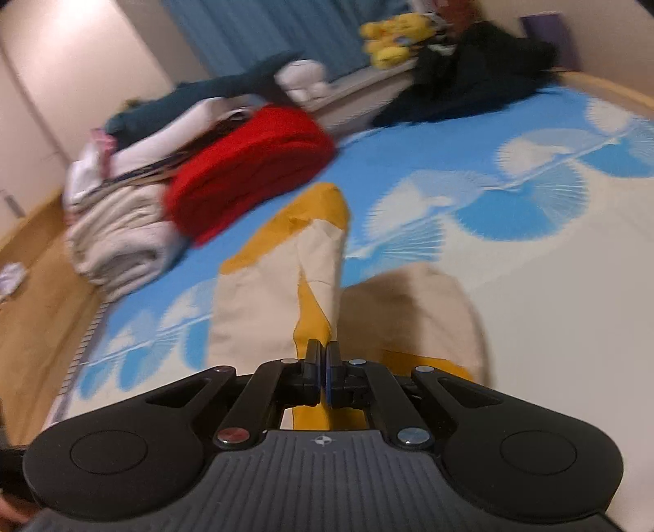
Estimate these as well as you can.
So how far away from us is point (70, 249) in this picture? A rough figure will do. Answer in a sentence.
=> Point (70, 249) sits 106 centimetres from the camera.
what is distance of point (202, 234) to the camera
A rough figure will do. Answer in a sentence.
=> From the viewpoint of this photo, point (202, 234) is 104 centimetres away.
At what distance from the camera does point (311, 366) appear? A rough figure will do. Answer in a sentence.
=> The camera depth at point (311, 366) is 10 centimetres.
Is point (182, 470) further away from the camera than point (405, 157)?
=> no
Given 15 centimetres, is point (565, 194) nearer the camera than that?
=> no
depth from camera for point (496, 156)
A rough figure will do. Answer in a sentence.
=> Point (496, 156) lies at roughly 55 centimetres from the camera.
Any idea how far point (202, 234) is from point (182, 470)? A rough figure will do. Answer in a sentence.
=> A string stretched from point (202, 234) to point (182, 470) would measure 111 centimetres.
